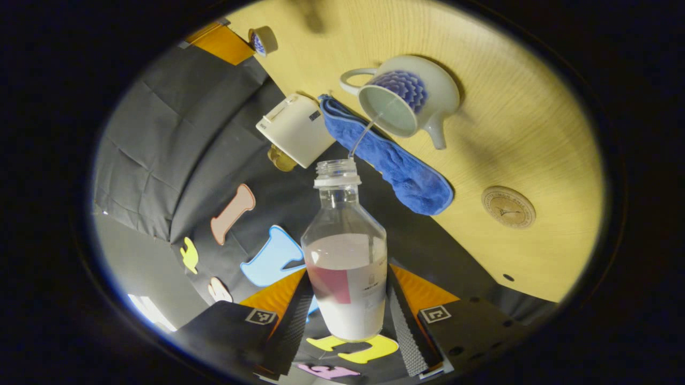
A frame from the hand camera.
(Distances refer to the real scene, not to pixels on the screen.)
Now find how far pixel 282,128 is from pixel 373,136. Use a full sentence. The distance from pixel 373,136 to pixel 282,128 is 22.5 centimeters.
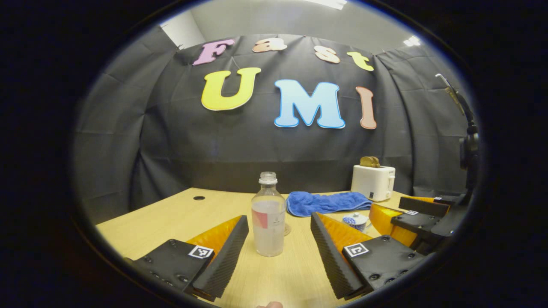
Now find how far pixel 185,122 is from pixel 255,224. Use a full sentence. The distance from pixel 255,224 to pixel 185,122 is 74.6 centimeters.
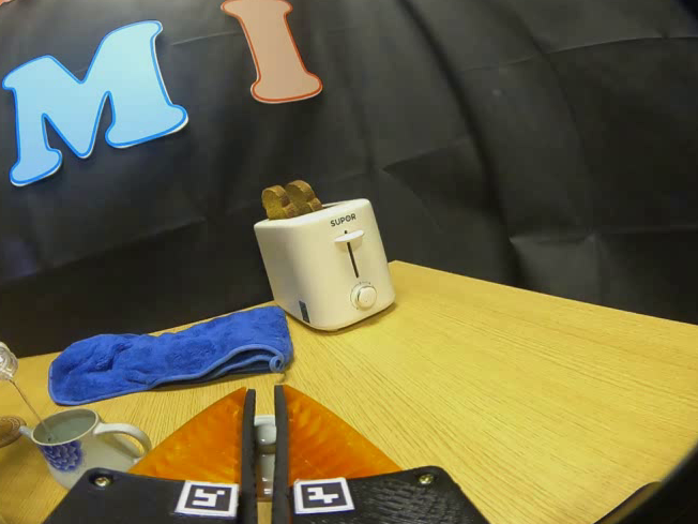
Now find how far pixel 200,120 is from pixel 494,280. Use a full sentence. The distance from pixel 494,280 to pixel 200,120 is 66.9 centimeters.
